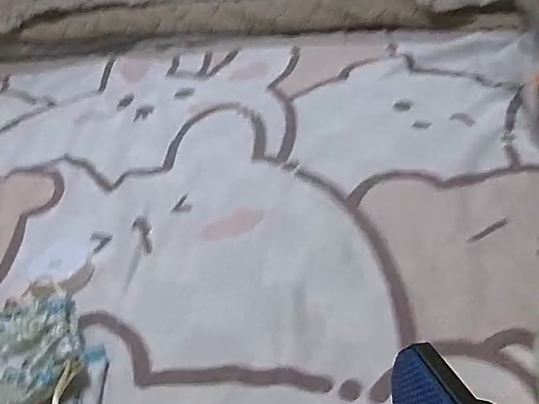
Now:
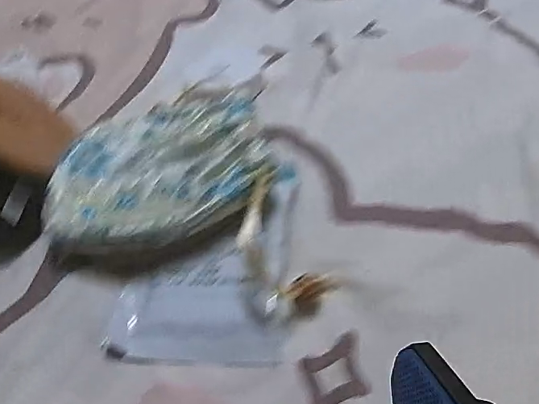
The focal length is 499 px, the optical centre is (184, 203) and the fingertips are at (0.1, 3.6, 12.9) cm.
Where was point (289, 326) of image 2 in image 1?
out of view
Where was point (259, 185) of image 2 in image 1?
[63, 375]
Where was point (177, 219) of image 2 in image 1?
[16, 400]
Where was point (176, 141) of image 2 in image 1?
[15, 338]
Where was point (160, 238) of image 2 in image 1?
out of view
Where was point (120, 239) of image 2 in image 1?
out of view
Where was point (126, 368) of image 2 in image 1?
out of view
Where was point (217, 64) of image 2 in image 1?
[54, 259]
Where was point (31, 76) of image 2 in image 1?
out of view
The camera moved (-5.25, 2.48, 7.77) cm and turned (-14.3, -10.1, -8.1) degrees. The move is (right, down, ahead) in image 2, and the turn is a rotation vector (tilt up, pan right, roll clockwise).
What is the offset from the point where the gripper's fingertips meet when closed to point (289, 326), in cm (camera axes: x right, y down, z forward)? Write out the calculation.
In image 1: out of view, so can't triangulate
Depth by eye ≈ 17.7 cm
Right of the camera ≈ 3.9 cm
Down from the camera ≈ 4.5 cm
Offset = (right, down, depth) − fingertips = (3.9, 4.5, 17.7) − (0.1, 3.6, 12.9) = (3.8, 0.9, 4.8) cm
Is that point where the fingertips would close? no
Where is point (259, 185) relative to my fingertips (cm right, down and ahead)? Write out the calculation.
In image 1: (63, 375)
Lens distortion: too large to triangulate
Depth by eye ≈ 19.1 cm
Right of the camera = (x − centre x) × depth ÷ focal length = (259 − 184) × 19.1 ÷ 499 = 2.9 cm
Down from the camera = (y − centre y) × depth ÷ focal length = (185 − 203) × 19.1 ÷ 499 = -0.7 cm
Offset = (right, down, depth) − fingertips = (2.9, -0.7, 19.1) − (0.1, 3.6, 12.9) = (2.8, -4.3, 6.2) cm
Is that point where the fingertips would close? no
